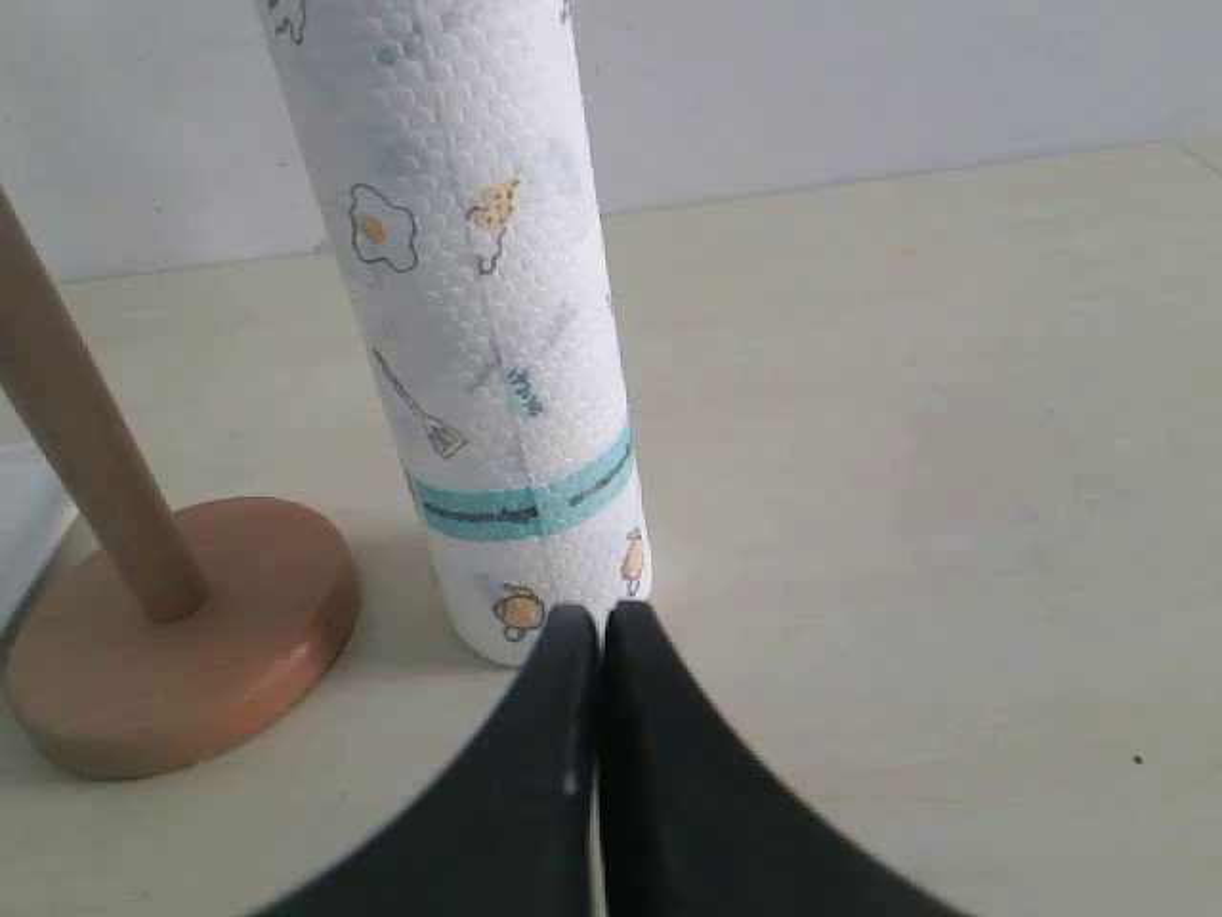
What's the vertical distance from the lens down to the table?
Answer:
26.5 cm.
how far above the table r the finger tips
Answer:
17.2 cm.
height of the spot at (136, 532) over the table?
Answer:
6.8 cm.
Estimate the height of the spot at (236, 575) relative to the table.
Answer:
2.3 cm.
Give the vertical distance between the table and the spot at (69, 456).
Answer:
10.6 cm.
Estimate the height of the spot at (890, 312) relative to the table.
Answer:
0.0 cm.
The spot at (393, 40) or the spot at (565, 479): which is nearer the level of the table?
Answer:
The spot at (565, 479).
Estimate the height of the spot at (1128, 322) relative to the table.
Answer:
0.0 cm.
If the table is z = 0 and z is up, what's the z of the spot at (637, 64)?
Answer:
10.4 cm.
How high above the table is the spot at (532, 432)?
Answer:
10.2 cm.
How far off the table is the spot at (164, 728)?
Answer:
1.9 cm.
